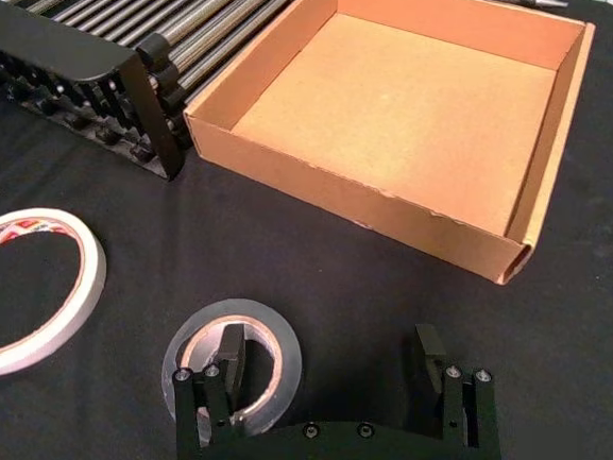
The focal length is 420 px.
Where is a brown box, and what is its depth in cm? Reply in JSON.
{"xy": [344, 189], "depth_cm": 22.2}
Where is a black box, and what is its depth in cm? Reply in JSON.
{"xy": [69, 51], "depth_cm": 20.2}
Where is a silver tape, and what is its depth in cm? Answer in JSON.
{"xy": [288, 338], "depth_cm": 19.0}
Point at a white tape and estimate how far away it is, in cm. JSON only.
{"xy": [36, 285], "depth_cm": 22.7}
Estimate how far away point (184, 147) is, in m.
0.275
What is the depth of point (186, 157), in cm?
27.6
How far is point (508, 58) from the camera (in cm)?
32.4
